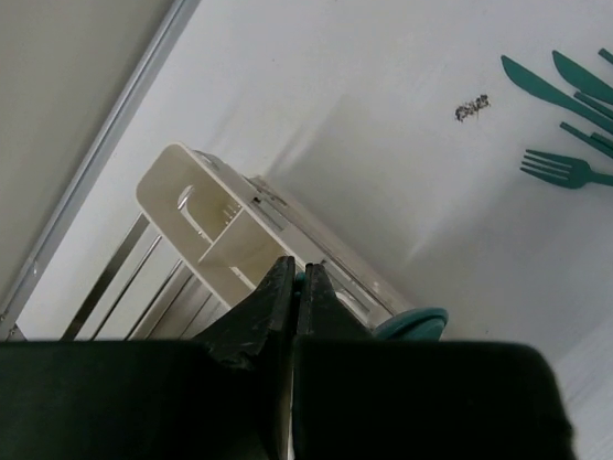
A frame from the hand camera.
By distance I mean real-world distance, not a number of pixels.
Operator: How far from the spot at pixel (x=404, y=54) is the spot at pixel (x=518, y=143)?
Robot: The distance of the spot at pixel (x=518, y=143) from the spot at pixel (x=404, y=54) is about 126 millimeters.
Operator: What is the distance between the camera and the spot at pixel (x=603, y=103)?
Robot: From where the picture was taken, the spot at pixel (x=603, y=103) is about 310 millimeters away.
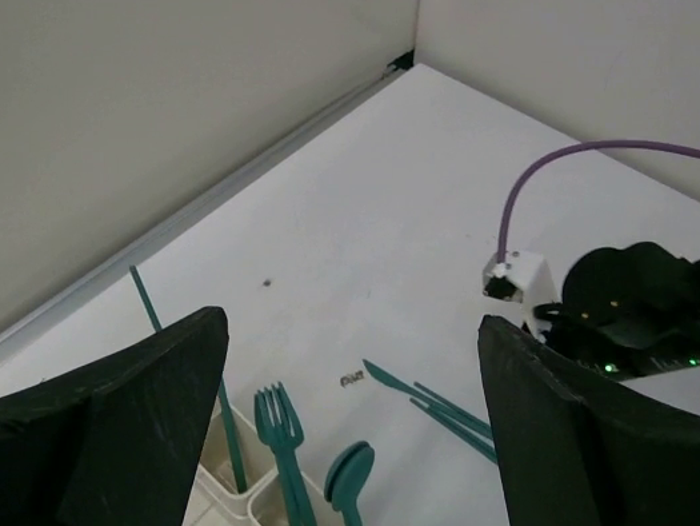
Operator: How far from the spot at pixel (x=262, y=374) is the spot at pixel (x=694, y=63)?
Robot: The distance of the spot at pixel (x=694, y=63) from the spot at pixel (x=262, y=374) is about 679 millimeters.
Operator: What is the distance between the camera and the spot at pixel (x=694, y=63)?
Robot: From where the picture was taken, the spot at pixel (x=694, y=63) is about 664 millimeters away.
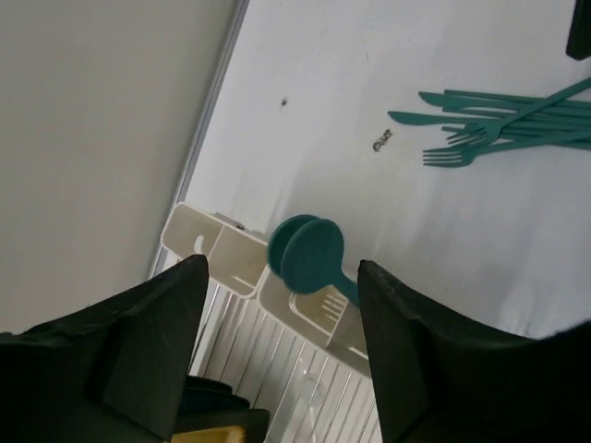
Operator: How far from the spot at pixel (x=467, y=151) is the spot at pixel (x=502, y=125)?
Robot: The distance of the spot at pixel (x=502, y=125) from the spot at pixel (x=467, y=151) is about 38 millimeters.
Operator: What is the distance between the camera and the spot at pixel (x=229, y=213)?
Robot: From where the picture was taken, the spot at pixel (x=229, y=213) is about 548 millimeters away.
